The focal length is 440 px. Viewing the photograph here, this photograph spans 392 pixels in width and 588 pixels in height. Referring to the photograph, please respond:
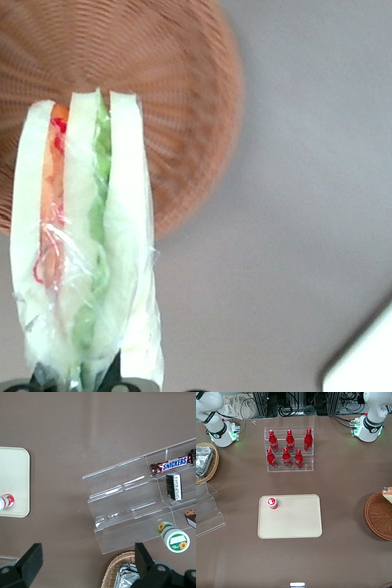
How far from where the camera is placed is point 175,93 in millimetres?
425

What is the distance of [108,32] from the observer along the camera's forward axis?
40.7 centimetres

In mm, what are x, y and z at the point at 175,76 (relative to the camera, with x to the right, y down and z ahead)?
(-20, -113, 420)

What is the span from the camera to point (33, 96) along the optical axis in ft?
1.385

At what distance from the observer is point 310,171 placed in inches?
18.33

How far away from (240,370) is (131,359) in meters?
0.436

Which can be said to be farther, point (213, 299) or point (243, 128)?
point (213, 299)

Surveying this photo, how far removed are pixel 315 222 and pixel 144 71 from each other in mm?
236

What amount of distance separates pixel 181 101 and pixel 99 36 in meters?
0.098

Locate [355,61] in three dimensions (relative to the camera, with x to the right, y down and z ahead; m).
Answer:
(0.148, -0.126, 0.436)

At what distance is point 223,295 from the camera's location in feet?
1.656

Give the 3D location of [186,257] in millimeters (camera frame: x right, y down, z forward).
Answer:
(-11, 68, 490)

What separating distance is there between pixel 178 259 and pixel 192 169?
12.1 centimetres

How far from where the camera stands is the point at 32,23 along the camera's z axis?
1.327 ft

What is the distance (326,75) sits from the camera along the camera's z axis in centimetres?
43.9

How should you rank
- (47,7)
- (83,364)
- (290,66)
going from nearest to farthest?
(83,364) < (47,7) < (290,66)

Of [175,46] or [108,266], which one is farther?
[175,46]

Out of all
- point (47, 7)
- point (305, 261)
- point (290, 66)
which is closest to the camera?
point (47, 7)

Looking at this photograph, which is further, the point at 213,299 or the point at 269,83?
the point at 213,299

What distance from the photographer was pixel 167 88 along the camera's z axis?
0.424 meters

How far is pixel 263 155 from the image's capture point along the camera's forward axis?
45.9 cm

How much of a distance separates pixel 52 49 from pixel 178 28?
0.121 meters

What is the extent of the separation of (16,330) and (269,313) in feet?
0.994
